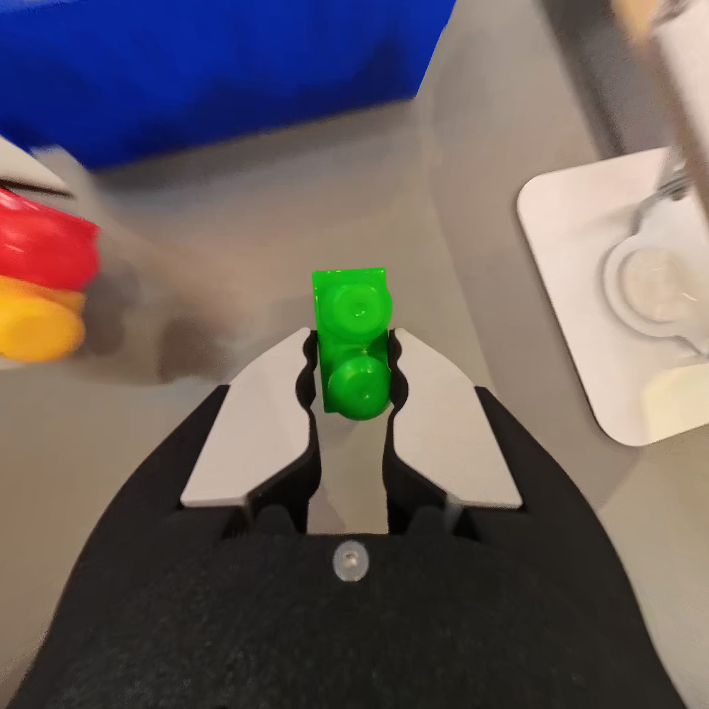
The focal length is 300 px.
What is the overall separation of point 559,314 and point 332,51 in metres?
0.242

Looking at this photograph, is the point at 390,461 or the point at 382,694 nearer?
the point at 382,694

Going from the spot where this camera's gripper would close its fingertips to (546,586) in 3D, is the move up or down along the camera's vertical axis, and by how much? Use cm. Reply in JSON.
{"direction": "down", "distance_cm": 4.6}

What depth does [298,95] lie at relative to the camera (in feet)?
0.706

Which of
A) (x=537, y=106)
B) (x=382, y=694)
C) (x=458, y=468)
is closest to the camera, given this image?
(x=382, y=694)

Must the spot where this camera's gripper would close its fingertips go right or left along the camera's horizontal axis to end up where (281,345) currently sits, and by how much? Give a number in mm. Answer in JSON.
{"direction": "left", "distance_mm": 27}

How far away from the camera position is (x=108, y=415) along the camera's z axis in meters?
0.203

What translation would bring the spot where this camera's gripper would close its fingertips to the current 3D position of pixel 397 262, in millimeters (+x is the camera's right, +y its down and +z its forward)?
(34, -63, 90)

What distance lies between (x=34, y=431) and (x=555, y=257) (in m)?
0.399

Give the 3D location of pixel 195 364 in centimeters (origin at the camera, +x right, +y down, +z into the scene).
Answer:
(-11.4, 0.7, 21.2)

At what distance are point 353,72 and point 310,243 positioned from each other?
0.121 m

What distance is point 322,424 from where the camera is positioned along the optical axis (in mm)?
213

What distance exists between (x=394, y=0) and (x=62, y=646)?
28.9 cm

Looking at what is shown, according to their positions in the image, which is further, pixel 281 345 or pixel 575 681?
pixel 281 345

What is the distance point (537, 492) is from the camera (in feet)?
0.209

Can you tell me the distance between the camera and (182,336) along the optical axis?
214 mm

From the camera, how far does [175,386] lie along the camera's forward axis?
20.9cm

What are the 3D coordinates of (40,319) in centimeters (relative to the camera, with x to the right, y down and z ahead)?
(-12.2, -1.4, 11.6)

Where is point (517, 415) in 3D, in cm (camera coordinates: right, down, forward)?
(12.3, 4.6, 22.4)

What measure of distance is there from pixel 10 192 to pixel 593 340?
34.3 centimetres

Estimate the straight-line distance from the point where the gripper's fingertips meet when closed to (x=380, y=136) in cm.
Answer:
20.0

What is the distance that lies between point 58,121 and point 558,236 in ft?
1.159

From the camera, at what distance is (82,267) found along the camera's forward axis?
121 millimetres

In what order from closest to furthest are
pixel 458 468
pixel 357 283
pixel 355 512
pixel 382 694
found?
pixel 382 694 → pixel 458 468 → pixel 357 283 → pixel 355 512

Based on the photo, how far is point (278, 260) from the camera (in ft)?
0.743

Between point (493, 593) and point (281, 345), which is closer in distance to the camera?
point (493, 593)

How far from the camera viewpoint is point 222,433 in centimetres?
7.6
